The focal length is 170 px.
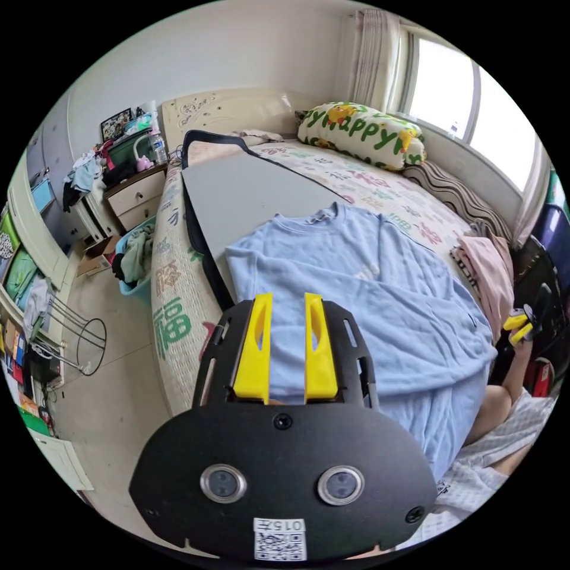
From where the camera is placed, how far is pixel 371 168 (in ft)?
3.012

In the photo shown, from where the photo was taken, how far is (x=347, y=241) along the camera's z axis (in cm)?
37.1

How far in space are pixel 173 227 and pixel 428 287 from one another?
73.1 centimetres

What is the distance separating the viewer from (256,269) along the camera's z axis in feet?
0.990

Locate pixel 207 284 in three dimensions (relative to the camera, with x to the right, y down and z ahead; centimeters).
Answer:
(-16.0, -1.2, 31.3)

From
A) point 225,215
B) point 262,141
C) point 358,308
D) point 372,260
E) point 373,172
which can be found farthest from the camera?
point 262,141

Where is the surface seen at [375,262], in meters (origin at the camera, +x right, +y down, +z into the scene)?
(0.199, -0.063, 0.339)

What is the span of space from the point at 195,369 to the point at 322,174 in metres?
0.891

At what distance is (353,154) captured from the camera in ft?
3.443

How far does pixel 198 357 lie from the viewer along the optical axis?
0.758 feet

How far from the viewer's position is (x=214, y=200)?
0.482 m

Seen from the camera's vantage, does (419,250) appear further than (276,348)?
Yes

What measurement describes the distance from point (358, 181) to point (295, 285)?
72.9cm

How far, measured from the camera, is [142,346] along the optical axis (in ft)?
2.174

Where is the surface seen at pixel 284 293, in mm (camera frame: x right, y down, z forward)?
(-3, 4, 284)

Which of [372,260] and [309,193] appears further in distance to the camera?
[309,193]

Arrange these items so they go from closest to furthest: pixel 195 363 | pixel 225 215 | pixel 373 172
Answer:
1. pixel 195 363
2. pixel 225 215
3. pixel 373 172

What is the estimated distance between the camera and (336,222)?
0.404 m

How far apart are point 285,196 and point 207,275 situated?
36.9 cm

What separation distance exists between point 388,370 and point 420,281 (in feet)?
0.775

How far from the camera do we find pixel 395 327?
249 mm

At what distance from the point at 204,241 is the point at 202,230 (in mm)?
46

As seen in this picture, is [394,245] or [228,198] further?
[228,198]
